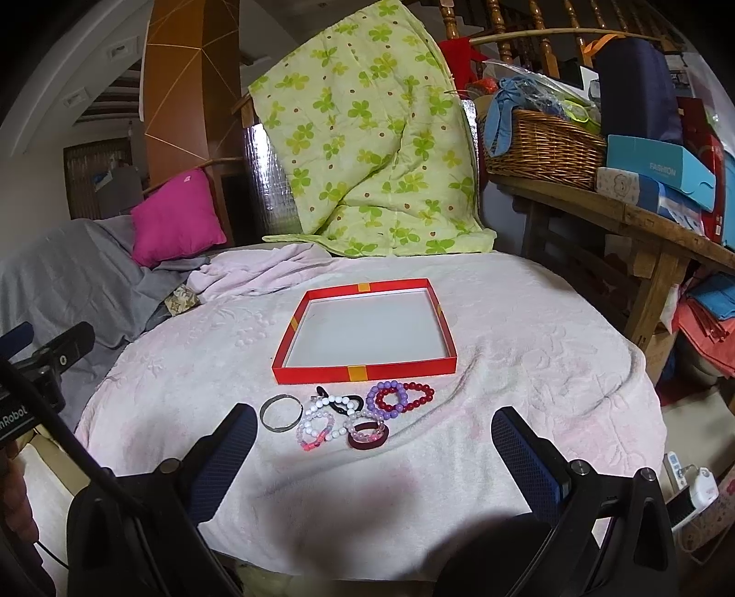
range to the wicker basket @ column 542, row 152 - 58 cm.
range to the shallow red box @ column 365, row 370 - 37 cm.
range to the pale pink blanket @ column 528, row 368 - 37 cm.
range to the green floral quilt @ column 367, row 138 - 90 cm.
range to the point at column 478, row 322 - 49 cm.
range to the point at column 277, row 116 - 88 cm.
